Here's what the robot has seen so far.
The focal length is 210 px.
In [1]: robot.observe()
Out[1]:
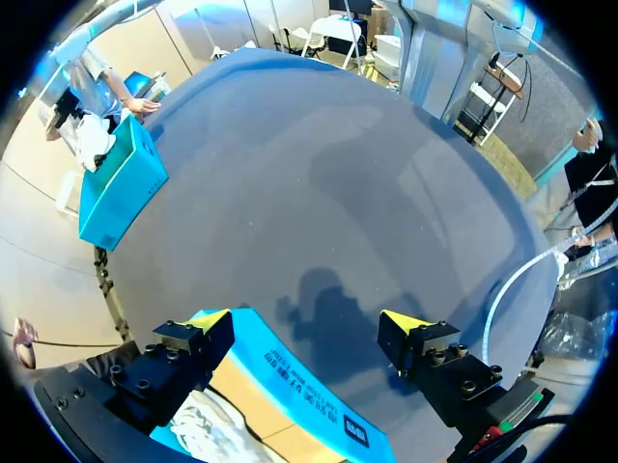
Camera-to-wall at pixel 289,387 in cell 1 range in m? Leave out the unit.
0.19
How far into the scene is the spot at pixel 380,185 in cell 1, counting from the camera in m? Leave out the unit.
0.36
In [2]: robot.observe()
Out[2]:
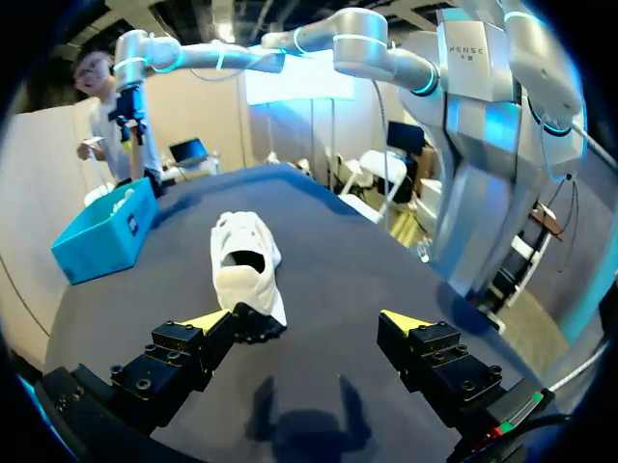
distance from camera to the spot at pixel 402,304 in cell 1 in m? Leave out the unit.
0.30
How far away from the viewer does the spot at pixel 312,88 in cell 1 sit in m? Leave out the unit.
0.48
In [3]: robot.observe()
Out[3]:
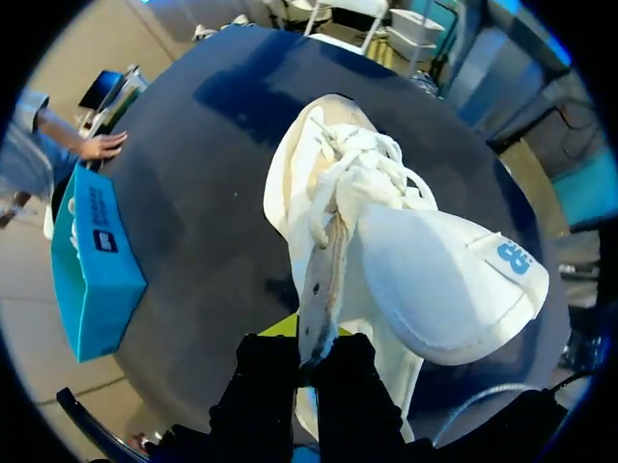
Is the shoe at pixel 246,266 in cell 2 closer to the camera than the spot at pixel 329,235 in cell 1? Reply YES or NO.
YES
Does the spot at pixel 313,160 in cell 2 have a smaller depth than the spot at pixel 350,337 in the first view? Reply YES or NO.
NO
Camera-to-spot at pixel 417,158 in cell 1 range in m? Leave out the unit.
0.37
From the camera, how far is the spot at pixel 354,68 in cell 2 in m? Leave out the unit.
0.32
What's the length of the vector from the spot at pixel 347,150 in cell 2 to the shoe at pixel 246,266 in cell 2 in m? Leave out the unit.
2.44
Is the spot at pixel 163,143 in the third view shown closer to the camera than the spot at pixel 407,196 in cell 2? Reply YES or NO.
YES
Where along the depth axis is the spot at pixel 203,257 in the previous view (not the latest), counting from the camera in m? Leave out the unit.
0.42
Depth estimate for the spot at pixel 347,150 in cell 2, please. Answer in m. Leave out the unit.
2.33
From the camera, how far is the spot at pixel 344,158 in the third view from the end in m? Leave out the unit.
0.39
